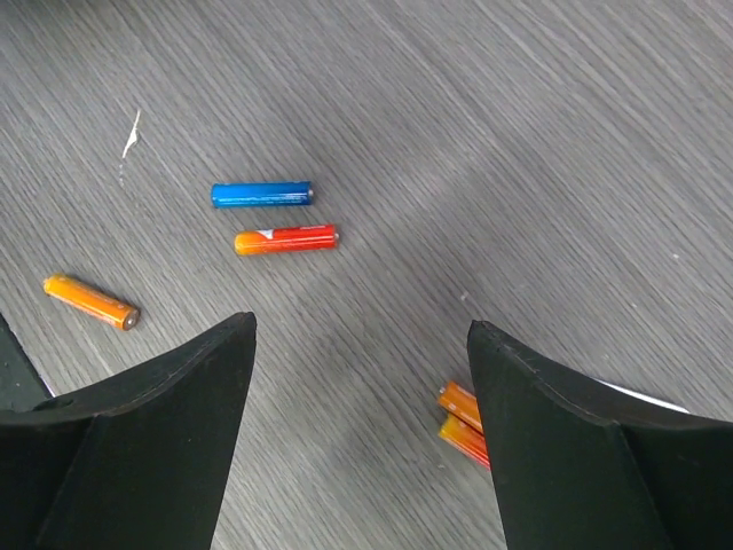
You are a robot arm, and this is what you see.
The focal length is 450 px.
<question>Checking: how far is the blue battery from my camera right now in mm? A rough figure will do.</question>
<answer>188 millimeters</answer>
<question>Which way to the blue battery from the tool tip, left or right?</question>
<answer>left</answer>
